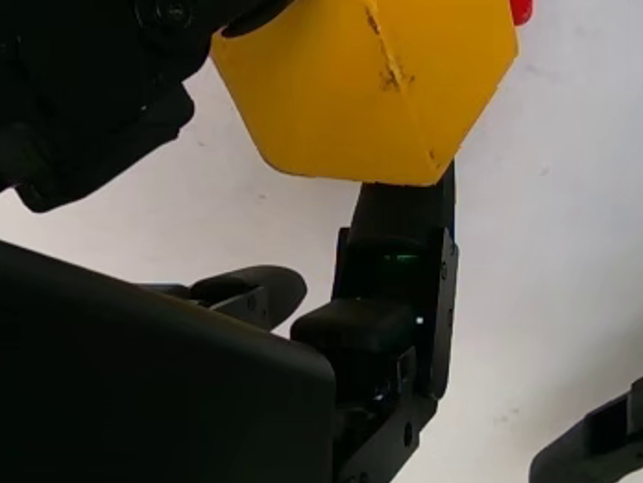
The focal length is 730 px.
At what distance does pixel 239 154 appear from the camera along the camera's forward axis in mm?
308

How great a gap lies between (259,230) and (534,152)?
127mm

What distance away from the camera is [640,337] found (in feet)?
1.059

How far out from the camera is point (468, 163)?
284 mm

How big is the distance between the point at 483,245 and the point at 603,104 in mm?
80

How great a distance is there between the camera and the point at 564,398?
36.2 centimetres

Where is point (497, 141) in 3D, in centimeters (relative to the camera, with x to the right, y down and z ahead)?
(6.6, -3.8, 27.4)

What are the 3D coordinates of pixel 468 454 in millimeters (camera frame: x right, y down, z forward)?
(79, 115, 413)

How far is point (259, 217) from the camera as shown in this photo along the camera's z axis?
0.329 m

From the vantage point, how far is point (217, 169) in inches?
12.46

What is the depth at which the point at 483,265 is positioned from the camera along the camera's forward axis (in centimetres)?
31.8

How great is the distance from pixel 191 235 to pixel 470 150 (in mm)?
141

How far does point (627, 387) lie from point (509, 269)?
8.6 cm

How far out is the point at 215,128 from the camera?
301 millimetres

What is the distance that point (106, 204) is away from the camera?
34.8cm

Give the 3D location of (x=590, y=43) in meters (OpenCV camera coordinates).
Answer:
(0.088, -0.065, 0.240)
